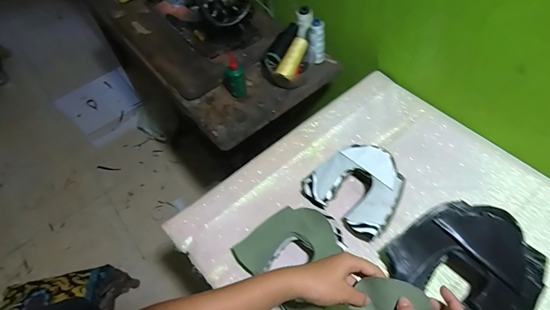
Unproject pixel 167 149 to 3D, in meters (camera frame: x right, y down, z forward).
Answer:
(-0.541, -0.025, 1.652)

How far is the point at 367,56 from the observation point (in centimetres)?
83.9

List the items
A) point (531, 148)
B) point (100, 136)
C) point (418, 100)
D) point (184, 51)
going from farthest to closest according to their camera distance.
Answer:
point (100, 136) → point (184, 51) → point (418, 100) → point (531, 148)

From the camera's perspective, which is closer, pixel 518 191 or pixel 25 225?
pixel 518 191

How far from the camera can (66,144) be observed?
178.9cm

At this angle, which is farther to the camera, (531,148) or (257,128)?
(257,128)

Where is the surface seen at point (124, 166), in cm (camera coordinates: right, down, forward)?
(-74.3, 5.9, 162.4)

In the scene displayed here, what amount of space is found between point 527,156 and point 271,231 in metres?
0.478

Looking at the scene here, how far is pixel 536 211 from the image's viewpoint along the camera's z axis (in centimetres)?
59.4

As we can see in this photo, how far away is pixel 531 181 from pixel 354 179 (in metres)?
0.327

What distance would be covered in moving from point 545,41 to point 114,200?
1.584 metres

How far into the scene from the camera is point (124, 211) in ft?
4.886

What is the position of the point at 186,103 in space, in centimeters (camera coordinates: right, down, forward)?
(-21.8, -12.9, 81.5)

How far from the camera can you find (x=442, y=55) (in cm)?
63.4

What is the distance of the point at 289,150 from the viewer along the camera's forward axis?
0.709 m

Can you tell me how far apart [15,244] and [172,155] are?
2.454 feet

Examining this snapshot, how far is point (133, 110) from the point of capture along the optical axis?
1.842m

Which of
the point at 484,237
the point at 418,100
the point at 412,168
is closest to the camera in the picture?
the point at 484,237

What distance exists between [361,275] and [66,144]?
6.142 ft

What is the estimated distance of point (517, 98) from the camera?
56.8 cm

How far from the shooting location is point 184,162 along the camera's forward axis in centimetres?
160.2

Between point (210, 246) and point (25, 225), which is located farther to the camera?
point (25, 225)

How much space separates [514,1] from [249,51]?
579mm
